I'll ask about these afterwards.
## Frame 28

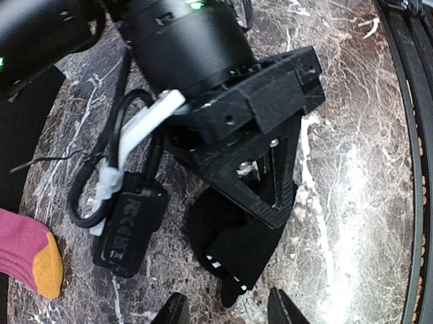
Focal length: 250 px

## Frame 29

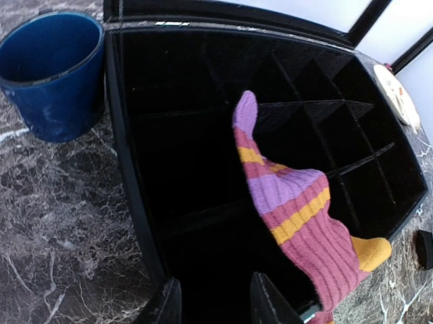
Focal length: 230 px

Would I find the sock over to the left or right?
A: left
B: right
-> B: right
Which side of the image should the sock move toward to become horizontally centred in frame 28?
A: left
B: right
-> B: right
